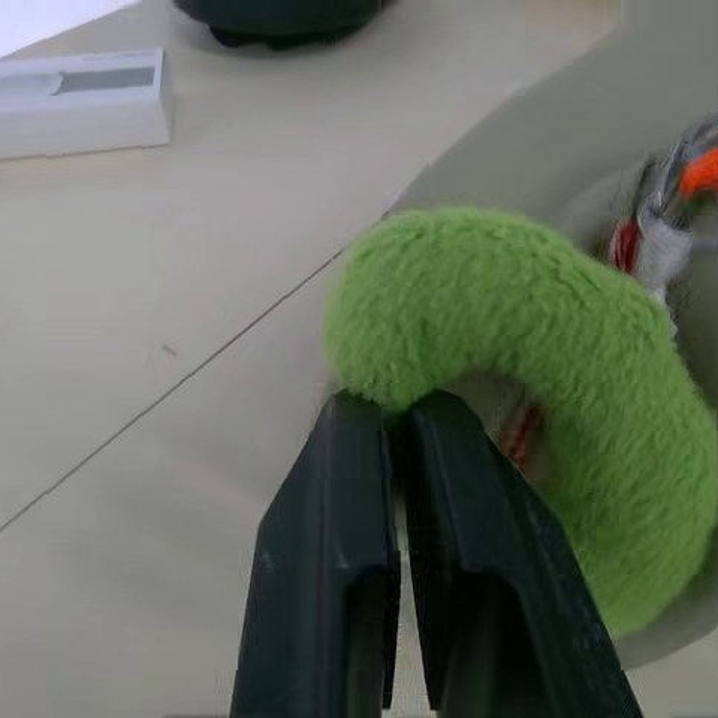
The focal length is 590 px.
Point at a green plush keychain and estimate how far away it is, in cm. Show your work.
Location: (536, 374)
Opposite edges: (374, 229), (709, 534)
Size in the image = √((709 - 374)² + (534 - 229)²) = 453 px
True size ≈ 6.9 cm
Distance from the camera = focal length × true size / size in the image = 590 × 6.9 / 453 = 9.0 cm
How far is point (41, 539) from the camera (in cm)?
22.2
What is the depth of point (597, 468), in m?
0.088
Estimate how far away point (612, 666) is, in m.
0.055
